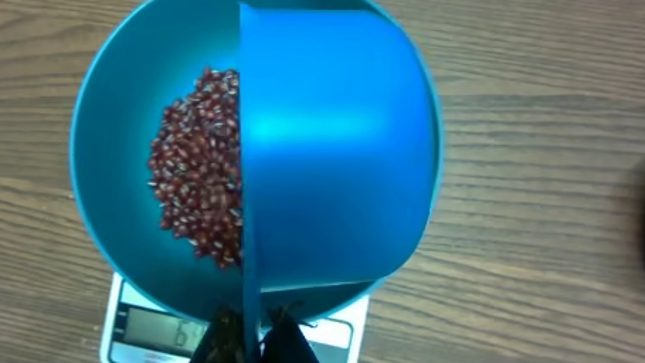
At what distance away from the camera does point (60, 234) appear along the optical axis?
0.943 ft

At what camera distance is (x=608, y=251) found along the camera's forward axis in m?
0.31

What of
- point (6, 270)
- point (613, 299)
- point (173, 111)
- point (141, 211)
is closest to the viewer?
point (141, 211)

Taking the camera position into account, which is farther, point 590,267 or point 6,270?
point 590,267

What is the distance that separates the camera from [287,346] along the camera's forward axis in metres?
0.07

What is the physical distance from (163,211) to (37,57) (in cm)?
16.6

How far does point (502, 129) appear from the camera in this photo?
317mm

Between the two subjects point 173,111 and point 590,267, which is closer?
point 173,111

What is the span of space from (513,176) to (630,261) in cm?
8.7

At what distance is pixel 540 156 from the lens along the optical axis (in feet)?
1.04

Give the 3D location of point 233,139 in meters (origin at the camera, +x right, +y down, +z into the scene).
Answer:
(-0.050, -0.023, 0.250)

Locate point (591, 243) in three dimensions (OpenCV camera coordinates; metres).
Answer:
(0.168, 0.039, 0.313)

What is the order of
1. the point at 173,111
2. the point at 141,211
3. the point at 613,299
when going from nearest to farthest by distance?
the point at 141,211 → the point at 173,111 → the point at 613,299

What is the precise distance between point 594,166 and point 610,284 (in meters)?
0.07

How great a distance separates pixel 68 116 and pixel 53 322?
13.7cm

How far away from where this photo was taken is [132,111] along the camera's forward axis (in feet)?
0.77

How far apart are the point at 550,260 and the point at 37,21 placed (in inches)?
15.10

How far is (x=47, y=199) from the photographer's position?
289 mm

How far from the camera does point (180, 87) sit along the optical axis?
0.26m

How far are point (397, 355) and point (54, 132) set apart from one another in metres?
0.27

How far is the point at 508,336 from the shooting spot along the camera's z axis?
30.2 cm

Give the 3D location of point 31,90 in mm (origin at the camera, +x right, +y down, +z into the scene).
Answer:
(-204, -64, 297)

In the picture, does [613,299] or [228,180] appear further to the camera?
[613,299]
